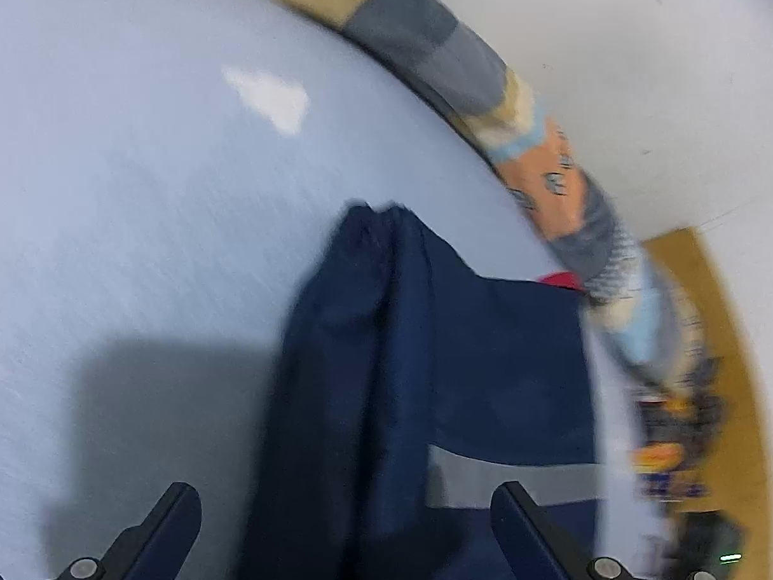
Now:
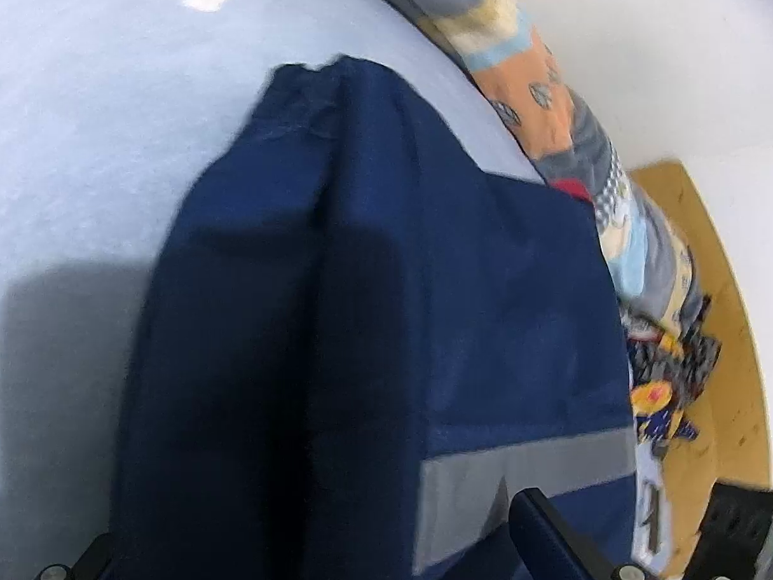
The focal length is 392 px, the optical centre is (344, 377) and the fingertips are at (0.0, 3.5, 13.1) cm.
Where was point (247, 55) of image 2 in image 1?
[320, 176]
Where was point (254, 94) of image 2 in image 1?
[332, 217]
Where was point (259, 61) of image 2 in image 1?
[330, 182]
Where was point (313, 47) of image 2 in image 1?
[369, 157]
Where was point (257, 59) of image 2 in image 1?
[328, 180]
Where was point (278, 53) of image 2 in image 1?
[345, 173]
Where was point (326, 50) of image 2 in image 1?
[379, 164]
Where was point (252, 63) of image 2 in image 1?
[325, 183]
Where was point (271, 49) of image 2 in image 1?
[338, 166]
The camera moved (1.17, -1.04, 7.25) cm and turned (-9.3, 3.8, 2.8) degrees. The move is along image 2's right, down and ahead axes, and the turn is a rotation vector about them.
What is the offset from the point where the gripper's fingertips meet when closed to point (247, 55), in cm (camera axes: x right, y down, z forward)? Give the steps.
Same point in image 1: (320, 176)
Lens distortion: too large to triangulate
Estimated depth ~ 13.8 cm
Right of the camera ~ -4.7 cm
Down from the camera ~ -15.6 cm
Offset = (right, down, depth) - fingertips = (-4.7, -15.6, 13.8) - (0.0, 3.5, 13.1) = (-4.7, -19.1, 0.7) cm
Would closing now pinch that exact spot? no
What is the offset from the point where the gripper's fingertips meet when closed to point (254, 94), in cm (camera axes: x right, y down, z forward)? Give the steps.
Same point in image 1: (332, 217)
Lens distortion: too large to triangulate
Estimated depth ~ 13.6 cm
Right of the camera ~ -4.0 cm
Down from the camera ~ -12.4 cm
Offset = (right, down, depth) - fingertips = (-4.0, -12.4, 13.6) - (0.0, 3.5, 13.1) = (-4.0, -15.9, 0.5) cm
Would closing now pinch that exact spot? no
